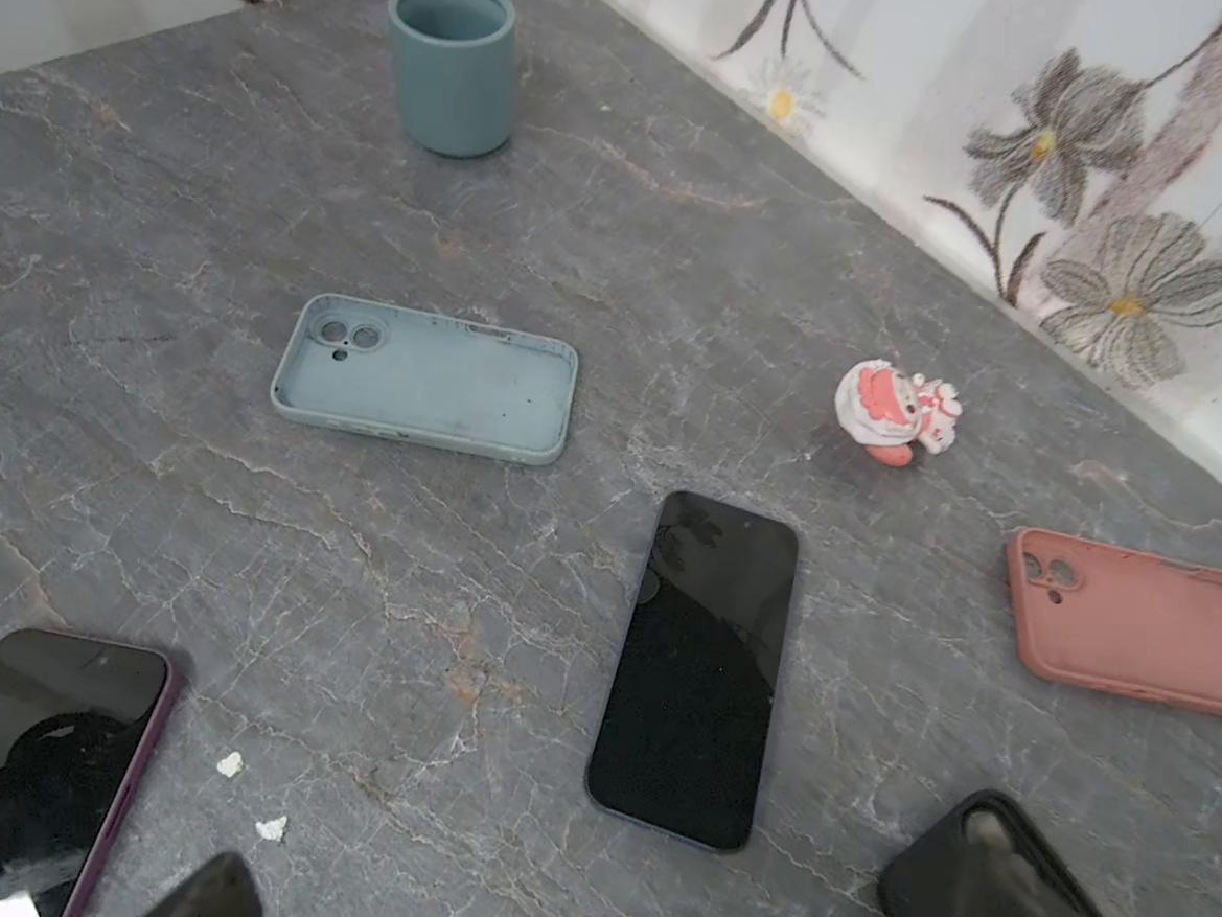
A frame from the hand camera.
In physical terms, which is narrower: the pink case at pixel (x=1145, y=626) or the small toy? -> small toy
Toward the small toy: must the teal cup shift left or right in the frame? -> right
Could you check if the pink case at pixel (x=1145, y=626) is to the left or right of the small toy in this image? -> right
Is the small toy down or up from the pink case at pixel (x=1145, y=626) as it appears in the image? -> up
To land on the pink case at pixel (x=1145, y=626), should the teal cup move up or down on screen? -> down
